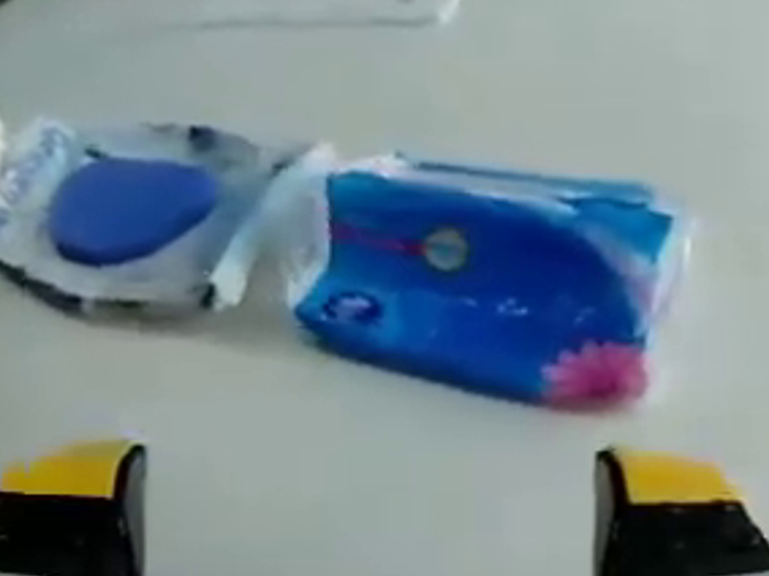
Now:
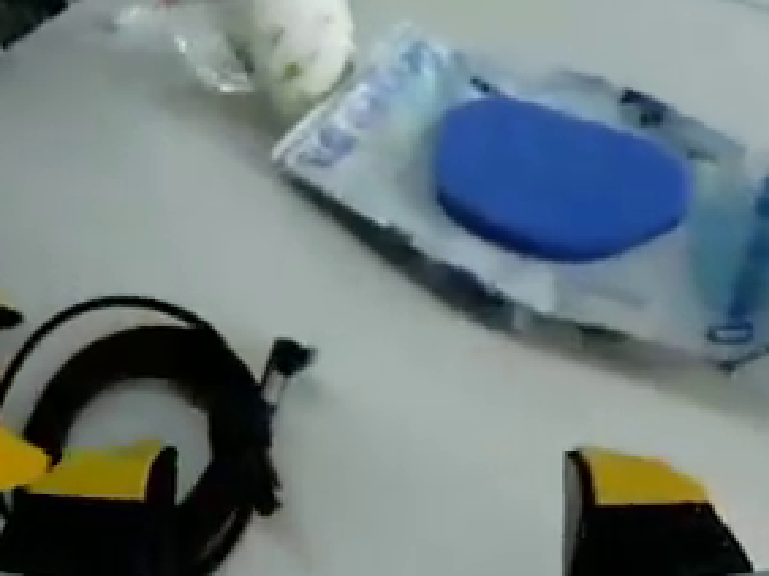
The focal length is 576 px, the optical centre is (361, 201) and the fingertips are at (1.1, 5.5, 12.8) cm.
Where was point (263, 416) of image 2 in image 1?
out of view
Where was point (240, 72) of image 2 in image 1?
out of view
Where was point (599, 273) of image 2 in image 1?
[141, 264]
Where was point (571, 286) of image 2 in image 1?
[118, 278]
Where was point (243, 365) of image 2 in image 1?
out of view
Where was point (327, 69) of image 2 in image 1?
out of view
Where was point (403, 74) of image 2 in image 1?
[41, 157]
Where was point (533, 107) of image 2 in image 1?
[120, 161]
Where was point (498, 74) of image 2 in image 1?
[104, 141]
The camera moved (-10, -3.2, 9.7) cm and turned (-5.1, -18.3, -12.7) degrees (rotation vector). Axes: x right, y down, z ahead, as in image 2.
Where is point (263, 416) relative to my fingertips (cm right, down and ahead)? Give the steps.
Same point in image 1: out of view, so can't triangulate
Depth ≈ 16.5 cm
Right of the camera ≈ -3.0 cm
Down from the camera ≈ 6.6 cm
From the fingertips = (right, down, depth) − fingertips = (-3.0, 6.6, 16.5) − (1.1, 5.5, 12.8) = (-4.1, 1.1, 3.7) cm
Would closing now pinch that exact spot? no
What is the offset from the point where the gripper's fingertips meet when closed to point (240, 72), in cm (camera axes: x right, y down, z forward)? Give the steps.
Same point in image 1: out of view, so can't triangulate
Depth ≈ 32.7 cm
Right of the camera ≈ -7.1 cm
Down from the camera ≈ -7.6 cm
From the fingertips = (right, down, depth) − fingertips = (-7.1, -7.6, 32.7) − (1.1, 5.5, 12.8) = (-8.2, -13.1, 19.9) cm
Would closing now pinch that exact spot? no
